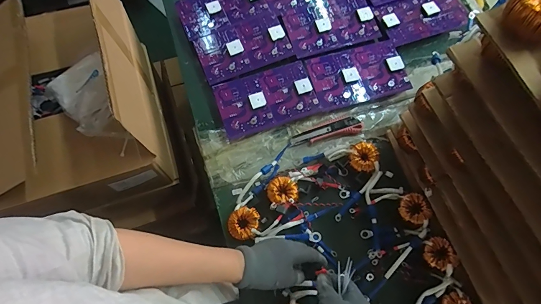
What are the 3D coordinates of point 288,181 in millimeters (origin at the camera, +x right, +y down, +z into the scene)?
(33, 55, 602)

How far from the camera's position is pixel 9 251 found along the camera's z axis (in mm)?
251

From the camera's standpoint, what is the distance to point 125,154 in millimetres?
618

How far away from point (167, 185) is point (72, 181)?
21.0cm

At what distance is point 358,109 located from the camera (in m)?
0.681

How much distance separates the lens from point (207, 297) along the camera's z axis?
18.06 inches

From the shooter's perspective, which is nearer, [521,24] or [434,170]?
[521,24]

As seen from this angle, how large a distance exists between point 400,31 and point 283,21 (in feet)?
0.857

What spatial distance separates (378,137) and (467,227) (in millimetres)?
237

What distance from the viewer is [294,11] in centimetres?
74.7

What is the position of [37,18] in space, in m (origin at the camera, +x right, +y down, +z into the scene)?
(-0.531, -0.305, 0.733)

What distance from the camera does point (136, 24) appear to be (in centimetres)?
151.4

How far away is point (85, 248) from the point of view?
0.349 metres

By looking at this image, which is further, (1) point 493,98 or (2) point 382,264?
(2) point 382,264

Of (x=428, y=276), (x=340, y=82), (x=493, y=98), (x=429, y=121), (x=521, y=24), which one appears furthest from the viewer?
(x=340, y=82)

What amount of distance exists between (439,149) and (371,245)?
211mm

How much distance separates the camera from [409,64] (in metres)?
0.711

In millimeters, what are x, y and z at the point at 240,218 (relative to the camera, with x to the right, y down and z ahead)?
(-55, 120, 584)

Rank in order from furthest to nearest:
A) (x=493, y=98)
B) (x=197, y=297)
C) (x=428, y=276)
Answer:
(x=428, y=276) > (x=197, y=297) > (x=493, y=98)

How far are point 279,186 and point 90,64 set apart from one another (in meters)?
0.449

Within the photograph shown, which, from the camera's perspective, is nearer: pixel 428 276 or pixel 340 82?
pixel 428 276

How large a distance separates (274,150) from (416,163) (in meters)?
0.268

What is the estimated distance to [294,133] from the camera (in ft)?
2.186
